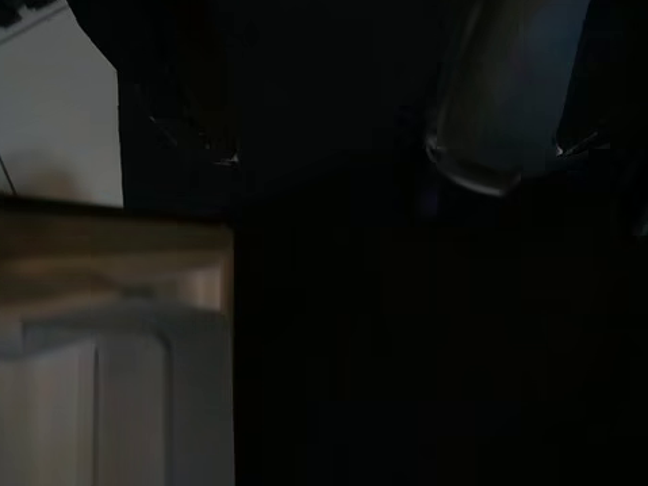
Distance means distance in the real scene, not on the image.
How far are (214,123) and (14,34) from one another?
2.376 ft

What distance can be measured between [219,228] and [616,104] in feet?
1.653

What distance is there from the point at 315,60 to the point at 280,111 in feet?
0.242

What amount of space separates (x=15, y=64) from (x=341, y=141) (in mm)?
419

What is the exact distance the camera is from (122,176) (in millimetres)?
654

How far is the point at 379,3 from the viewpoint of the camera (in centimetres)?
62.0

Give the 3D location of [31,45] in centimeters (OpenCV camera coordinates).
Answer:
(-36.1, -24.5, 66.9)

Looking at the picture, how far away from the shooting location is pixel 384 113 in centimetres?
61.3

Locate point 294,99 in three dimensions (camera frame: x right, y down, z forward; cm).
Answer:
(-3.5, -16.9, 62.7)

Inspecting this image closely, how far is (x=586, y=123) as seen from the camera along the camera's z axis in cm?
9.4

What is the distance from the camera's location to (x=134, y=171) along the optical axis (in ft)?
2.137

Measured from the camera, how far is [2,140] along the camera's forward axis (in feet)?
2.208

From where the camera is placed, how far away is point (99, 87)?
2.166ft

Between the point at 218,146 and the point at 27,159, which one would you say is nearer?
the point at 218,146

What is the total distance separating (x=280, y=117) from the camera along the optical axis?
2.060 ft

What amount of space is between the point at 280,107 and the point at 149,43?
1.885 feet

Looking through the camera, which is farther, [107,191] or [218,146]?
[107,191]

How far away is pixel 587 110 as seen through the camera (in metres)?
0.092

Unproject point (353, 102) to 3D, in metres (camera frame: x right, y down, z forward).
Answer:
(0.035, -0.164, 0.618)

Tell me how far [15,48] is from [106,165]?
191mm
